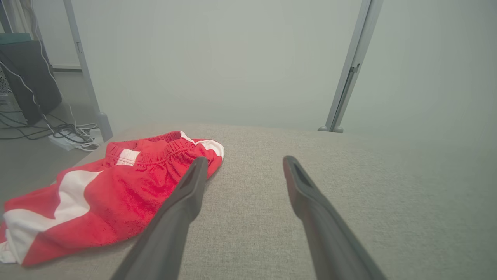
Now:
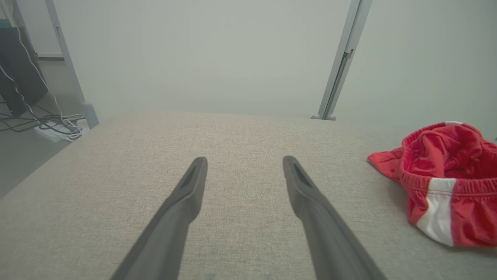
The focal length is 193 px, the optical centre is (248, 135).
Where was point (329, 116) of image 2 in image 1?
[336, 128]
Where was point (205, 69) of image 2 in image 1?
[216, 81]
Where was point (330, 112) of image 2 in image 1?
[337, 124]
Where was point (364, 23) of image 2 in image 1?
[370, 38]
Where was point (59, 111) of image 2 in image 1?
[73, 120]
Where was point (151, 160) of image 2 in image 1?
hidden
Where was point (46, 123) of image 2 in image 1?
[60, 131]
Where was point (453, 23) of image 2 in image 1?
[458, 38]
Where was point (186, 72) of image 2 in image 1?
[197, 85]
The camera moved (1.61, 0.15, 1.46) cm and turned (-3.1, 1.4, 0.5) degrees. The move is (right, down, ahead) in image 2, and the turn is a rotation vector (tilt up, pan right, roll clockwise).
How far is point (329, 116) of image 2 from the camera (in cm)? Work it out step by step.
Same point in image 1: (336, 128)
Lens distortion: small
Without the rotation = (336, 128) rotated by (3.1, -1.4, -0.5) degrees = (331, 117)
Parallax in x = 331 - 329 = 2 px, too small to triangulate
Depth ≈ 85.7 cm
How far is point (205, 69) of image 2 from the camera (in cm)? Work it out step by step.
Same point in image 1: (216, 81)
Lens distortion: small
Without the rotation = (216, 81) rotated by (3.1, -1.4, -0.5) degrees = (210, 70)
Parallax in x = 210 - 205 = 5 px, too small to triangulate
Depth ≈ 71.6 cm
